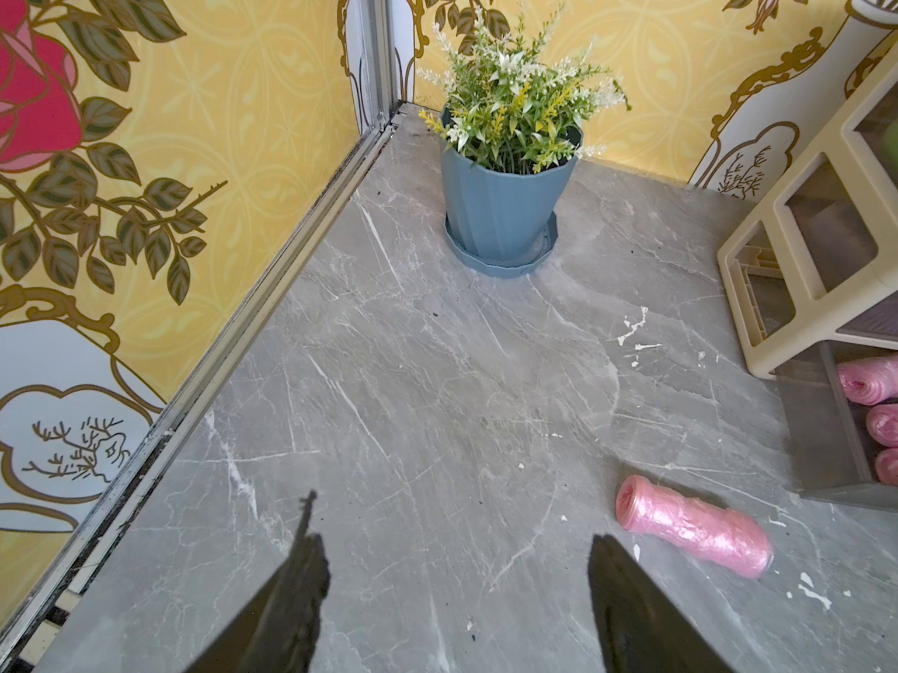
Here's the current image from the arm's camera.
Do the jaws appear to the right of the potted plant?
No.
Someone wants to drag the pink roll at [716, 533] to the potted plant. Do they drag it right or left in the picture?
Left.
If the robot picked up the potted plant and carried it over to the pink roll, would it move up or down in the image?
Down.
